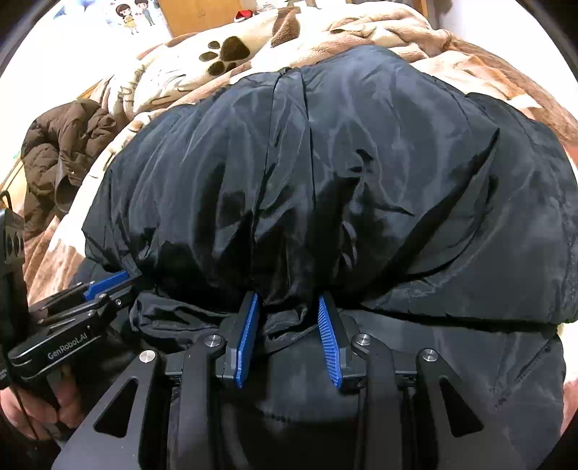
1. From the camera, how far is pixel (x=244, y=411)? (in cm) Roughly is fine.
I'd estimate 8 cm.
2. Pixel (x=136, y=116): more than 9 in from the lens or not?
Yes
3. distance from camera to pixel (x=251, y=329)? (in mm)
Roughly 91 mm from the viewpoint.
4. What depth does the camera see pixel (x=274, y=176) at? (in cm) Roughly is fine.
Close to 10 cm.
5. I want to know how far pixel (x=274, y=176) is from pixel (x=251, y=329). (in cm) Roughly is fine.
Best guess: 7 cm.
